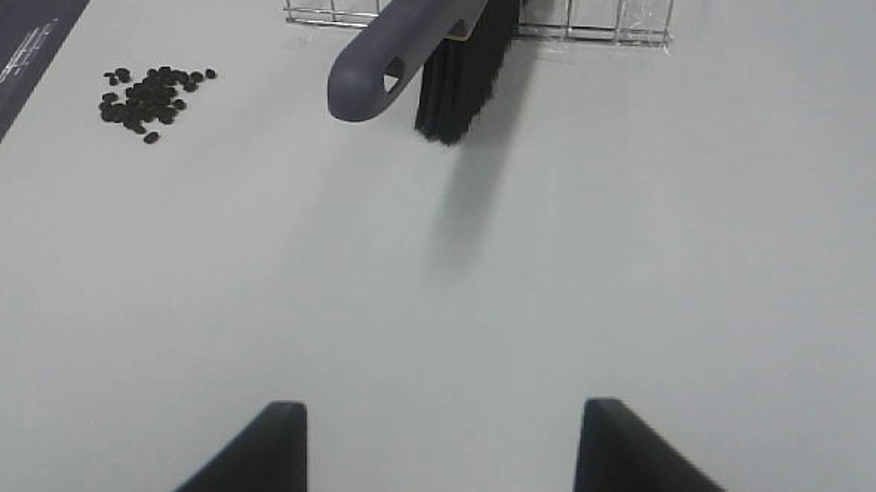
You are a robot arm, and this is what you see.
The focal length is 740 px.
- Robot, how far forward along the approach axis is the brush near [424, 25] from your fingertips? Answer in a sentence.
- The approach depth from the fingertips to the brush near [424, 25] is about 27.3cm.
